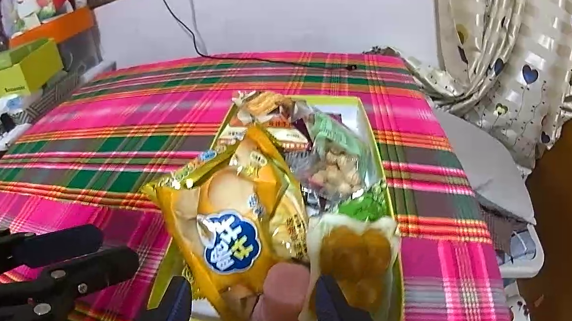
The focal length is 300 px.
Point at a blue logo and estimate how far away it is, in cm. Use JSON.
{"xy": [237, 225], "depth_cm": 17.1}
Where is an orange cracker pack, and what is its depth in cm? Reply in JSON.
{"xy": [262, 107], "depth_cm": 29.1}
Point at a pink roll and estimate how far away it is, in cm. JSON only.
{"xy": [283, 292], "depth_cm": 15.9}
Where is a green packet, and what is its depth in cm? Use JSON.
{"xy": [365, 208], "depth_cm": 18.7}
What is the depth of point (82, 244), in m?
0.17
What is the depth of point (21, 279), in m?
0.23
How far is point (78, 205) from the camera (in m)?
0.30
